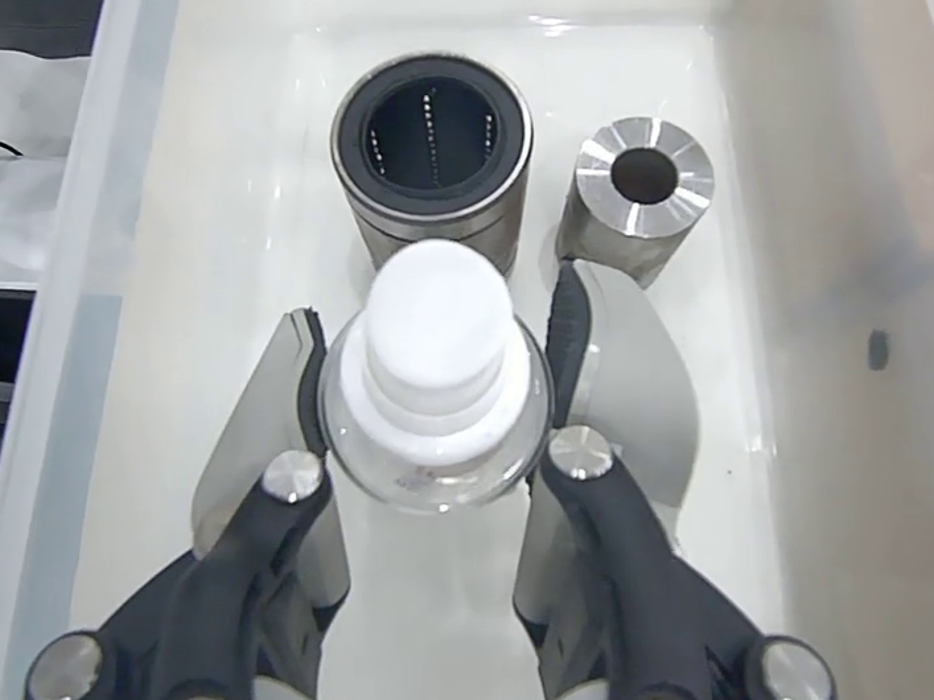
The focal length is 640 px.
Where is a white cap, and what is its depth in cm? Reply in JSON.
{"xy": [436, 370], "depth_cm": 8.4}
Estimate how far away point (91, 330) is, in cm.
12.5
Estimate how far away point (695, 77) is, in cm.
24.3
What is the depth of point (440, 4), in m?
0.247
